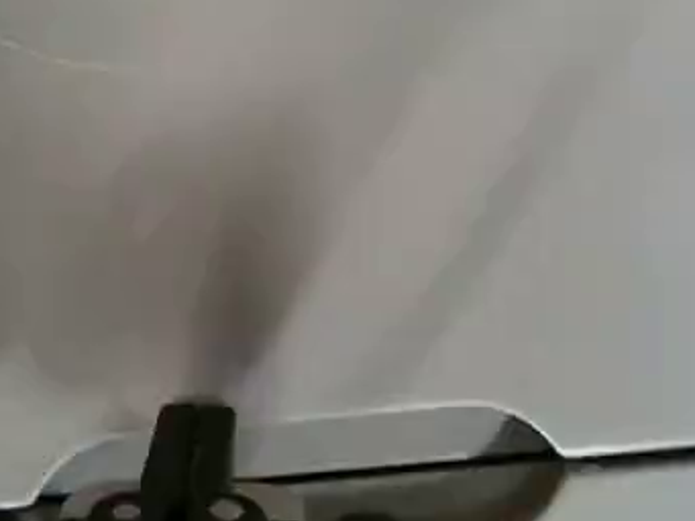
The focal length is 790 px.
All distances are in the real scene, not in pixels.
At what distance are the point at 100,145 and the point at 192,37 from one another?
3.2 centimetres

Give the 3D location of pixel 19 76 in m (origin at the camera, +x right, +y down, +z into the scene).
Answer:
(-0.075, -0.042, 0.171)

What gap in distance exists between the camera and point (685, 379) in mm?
170

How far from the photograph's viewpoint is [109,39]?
0.17 metres

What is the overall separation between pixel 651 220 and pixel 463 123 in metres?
0.04

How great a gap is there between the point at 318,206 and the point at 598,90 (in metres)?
0.07

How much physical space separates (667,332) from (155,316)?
0.10m

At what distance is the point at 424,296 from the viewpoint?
0.558ft

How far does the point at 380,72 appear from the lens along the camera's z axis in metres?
0.18

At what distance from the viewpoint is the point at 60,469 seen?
0.16 metres

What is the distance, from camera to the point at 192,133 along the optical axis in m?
0.17

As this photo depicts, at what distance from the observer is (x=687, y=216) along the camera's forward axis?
175 millimetres

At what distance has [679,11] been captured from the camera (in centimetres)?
18.1

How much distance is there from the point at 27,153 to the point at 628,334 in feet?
0.44

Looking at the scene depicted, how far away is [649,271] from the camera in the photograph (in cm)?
17.3

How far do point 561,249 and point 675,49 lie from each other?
52mm

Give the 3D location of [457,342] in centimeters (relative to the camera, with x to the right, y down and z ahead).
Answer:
(2.2, 1.7, 16.9)

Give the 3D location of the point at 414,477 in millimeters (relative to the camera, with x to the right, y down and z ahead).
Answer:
(13, 44, 168)
